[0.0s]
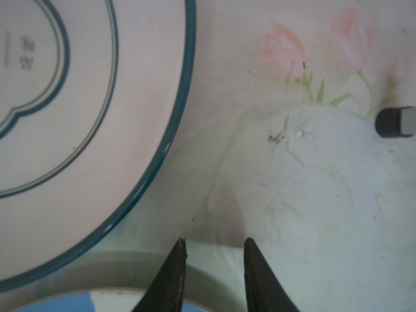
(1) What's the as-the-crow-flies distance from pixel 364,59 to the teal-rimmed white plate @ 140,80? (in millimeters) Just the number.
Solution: 126
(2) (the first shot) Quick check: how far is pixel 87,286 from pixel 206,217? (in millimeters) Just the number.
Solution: 77
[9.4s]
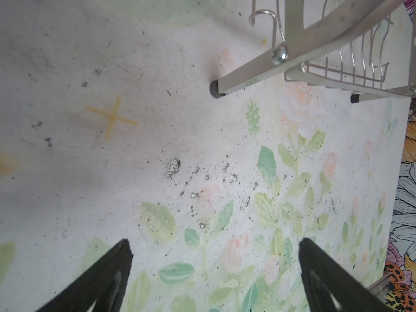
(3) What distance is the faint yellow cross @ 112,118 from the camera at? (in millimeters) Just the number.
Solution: 132
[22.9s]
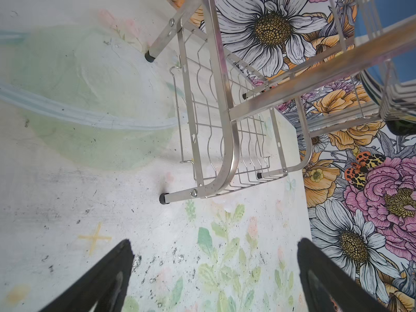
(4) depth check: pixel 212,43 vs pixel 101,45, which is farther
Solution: pixel 101,45
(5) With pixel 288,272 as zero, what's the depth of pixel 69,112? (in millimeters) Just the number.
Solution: -304
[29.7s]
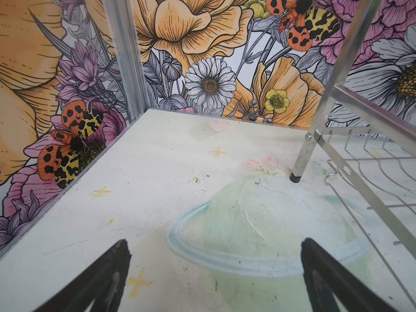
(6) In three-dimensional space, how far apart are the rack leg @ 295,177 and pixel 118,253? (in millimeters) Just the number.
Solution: 263
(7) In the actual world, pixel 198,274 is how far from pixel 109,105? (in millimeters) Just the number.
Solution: 340
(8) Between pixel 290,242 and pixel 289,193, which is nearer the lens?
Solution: pixel 290,242
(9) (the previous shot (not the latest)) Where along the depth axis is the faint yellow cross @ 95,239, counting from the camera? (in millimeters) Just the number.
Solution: 206
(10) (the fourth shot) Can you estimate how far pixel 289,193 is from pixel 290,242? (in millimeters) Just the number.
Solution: 73
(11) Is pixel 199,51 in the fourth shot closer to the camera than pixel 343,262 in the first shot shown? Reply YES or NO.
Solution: NO
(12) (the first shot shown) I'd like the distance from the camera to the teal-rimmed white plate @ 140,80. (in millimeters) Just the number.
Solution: 90
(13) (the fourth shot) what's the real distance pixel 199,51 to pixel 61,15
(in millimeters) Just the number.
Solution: 231
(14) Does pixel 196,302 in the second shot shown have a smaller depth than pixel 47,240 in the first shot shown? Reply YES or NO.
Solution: NO
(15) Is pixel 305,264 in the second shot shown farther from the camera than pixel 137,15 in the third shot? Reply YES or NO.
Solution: NO
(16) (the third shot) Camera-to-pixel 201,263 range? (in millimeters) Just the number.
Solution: 301
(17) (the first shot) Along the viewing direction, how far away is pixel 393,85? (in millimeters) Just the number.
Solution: 97
